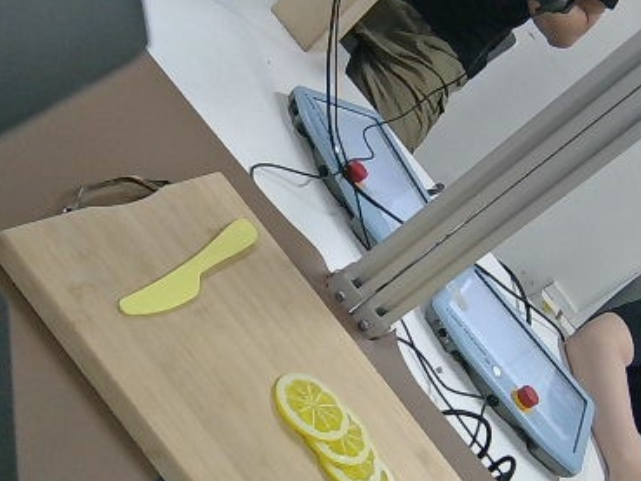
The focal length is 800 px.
Measured from the camera, the spot at pixel (353, 33) is 163 centimetres away.
The spot at pixel (171, 56) sits 100 centimetres from the camera.
The spot at pixel (621, 474) has a depth from the camera of 111 centimetres.
Seen from the camera, of the spot at pixel (84, 134) and the spot at pixel (412, 113) the further one is the spot at pixel (412, 113).
Between the spot at pixel (284, 122) and the spot at pixel (426, 58), the one that lies farther from the camera is the spot at pixel (426, 58).
The 3D distance between the spot at pixel (426, 58) and the spot at pixel (284, 122) comes to 59 centimetres.
The 3D distance between the spot at pixel (621, 474) and the spot at pixel (353, 33) comes to 98 centimetres.
